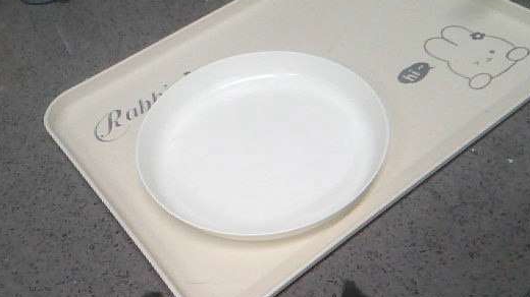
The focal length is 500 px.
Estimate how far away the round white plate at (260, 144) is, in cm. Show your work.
Physical size ~ 18.0 cm
Opposite edges: (138, 145), (386, 145)
Size in pixels = 386 - 138 = 248 px
Depth = focal length * physical size / size in pixels = 500 * 18.0 / 248 = 36.3 cm
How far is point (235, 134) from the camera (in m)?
0.386
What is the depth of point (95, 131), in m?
0.410
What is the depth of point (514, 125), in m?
0.361
